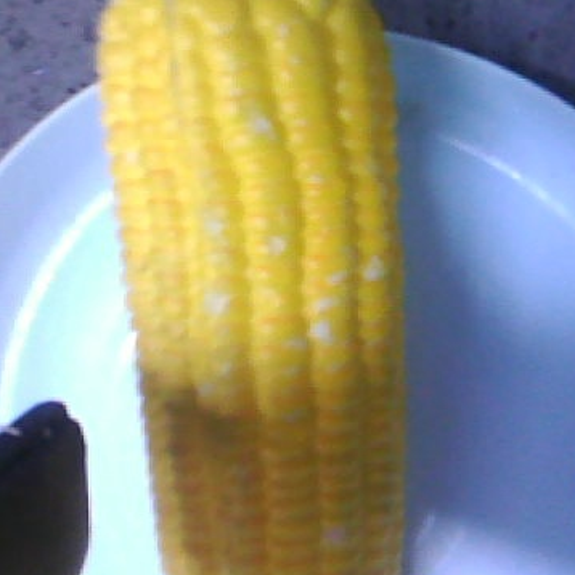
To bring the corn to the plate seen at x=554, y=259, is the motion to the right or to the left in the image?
right
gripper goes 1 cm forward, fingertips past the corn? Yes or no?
No.
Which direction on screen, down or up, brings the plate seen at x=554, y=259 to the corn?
up
